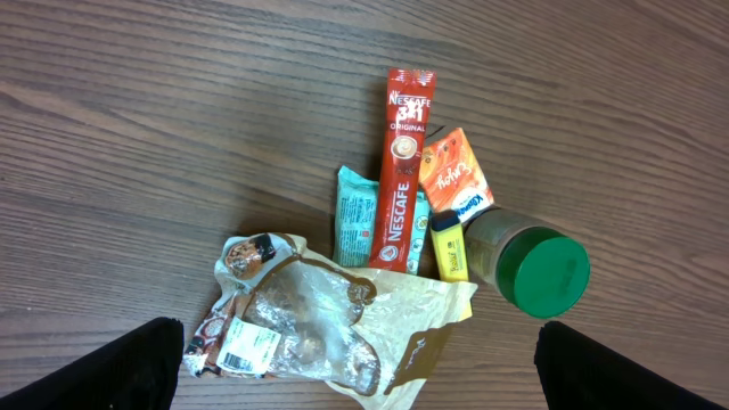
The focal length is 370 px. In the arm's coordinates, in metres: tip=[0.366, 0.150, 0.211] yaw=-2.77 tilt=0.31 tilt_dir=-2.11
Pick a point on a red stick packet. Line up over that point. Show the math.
Red stick packet: pixel (411, 83)
Where the gripper would land: (297, 185)
Gap right in the image ~ 0.076 m
Gap up in the image ~ 0.077 m
Image right, in the arm's axes = (cos(yaw), sin(yaw)) = (cos(-2.77), sin(-2.77)) = (-0.932, -0.363)
Image up, in the arm's axes = (-sin(yaw), cos(yaw)) = (0.363, -0.932)
Move = gap right * image right + gap up * image up = 0.076 * (-0.932, -0.363) + 0.077 * (0.363, -0.932) = (-0.043, -0.099) m
Goal = tip + move = (0.366, 0.150) + (-0.043, -0.099) = (0.323, 0.051) m
Length of the move = sqrt((-0.043)**2 + (-0.099)**2) = 0.108 m
Lined up to begin with (within 0.02 m)? 0.108 >= 0.02, so no
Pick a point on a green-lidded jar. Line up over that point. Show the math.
Green-lidded jar: pixel (530, 261)
Where the gripper would land: (297, 185)
Gap right in the image ~ 0.155 m
Gap up in the image ~ -0.045 m
Image right, in the arm's axes = (cos(yaw), sin(yaw)) = (cos(-2.77), sin(-2.77)) = (-0.932, -0.363)
Image up, in the arm's axes = (-sin(yaw), cos(yaw)) = (0.363, -0.932)
Move = gap right * image right + gap up * image up = 0.155 * (-0.932, -0.363) + (-0.045) * (0.363, -0.932) = (-0.161, -0.014) m
Goal = tip + move = (0.366, 0.150) + (-0.161, -0.014) = (0.205, 0.136) m
Length of the move = sqrt((-0.161)**2 + (-0.014)**2) = 0.162 m
Lined up to begin with (within 0.02 m)? 0.162 >= 0.02, so no
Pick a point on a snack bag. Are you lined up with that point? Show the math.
Snack bag: pixel (453, 183)
Where the gripper would land: (297, 185)
Gap right in the image ~ 0.124 m
Gap up in the image ~ 0.001 m
Image right, in the arm's axes = (cos(yaw), sin(yaw)) = (cos(-2.77), sin(-2.77)) = (-0.932, -0.363)
Image up, in the arm's axes = (-sin(yaw), cos(yaw)) = (0.363, -0.932)
Move = gap right * image right + gap up * image up = 0.124 * (-0.932, -0.363) + 0.001 * (0.363, -0.932) = (-0.115, -0.046) m
Goal = tip + move = (0.366, 0.150) + (-0.115, -0.046) = (0.251, 0.104) m
Length of the move = sqrt((-0.115)**2 + (-0.046)**2) = 0.124 m
Lined up (within 0.02 m)? 0.124 >= 0.02, so no
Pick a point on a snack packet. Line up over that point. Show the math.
Snack packet: pixel (312, 319)
Where the gripper would land: (297, 185)
Gap right in the image ~ 0.005 m
Gap up in the image ~ -0.103 m
Image right, in the arm's axes = (cos(yaw), sin(yaw)) = (cos(-2.77), sin(-2.77)) = (-0.932, -0.363)
Image up, in the arm's axes = (-sin(yaw), cos(yaw)) = (0.363, -0.932)
Move = gap right * image right + gap up * image up = 0.005 * (-0.932, -0.363) + (-0.103) * (0.363, -0.932) = (-0.042, 0.094) m
Goal = tip + move = (0.366, 0.150) + (-0.042, 0.094) = (0.324, 0.244) m
Length of the move = sqrt((-0.042)**2 + 0.094**2) = 0.103 m
Lined up to begin with (within 0.02 m)? 0.103 >= 0.02, so no
